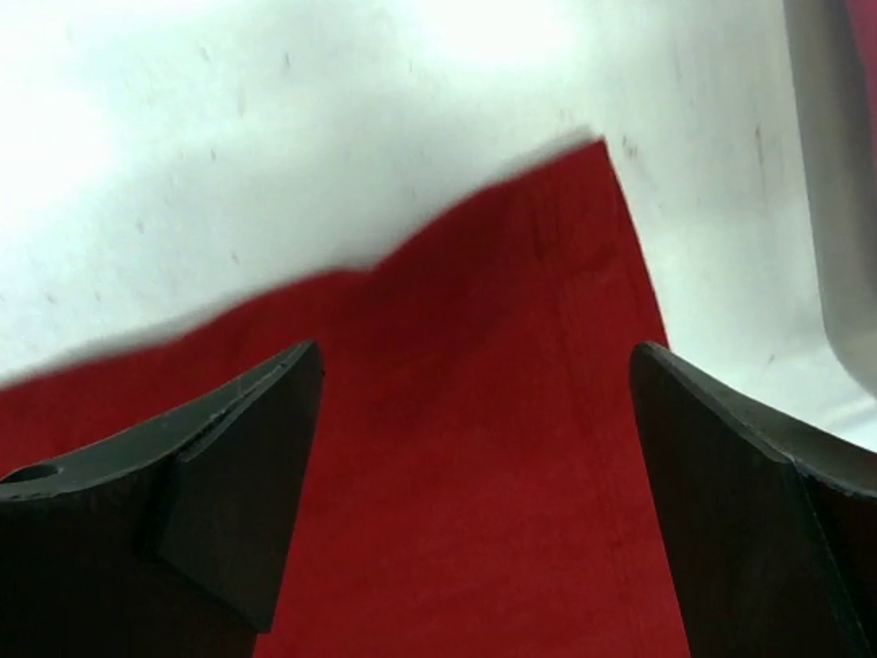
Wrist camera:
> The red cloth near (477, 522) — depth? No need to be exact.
22 centimeters.
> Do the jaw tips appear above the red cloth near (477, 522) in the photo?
Yes.
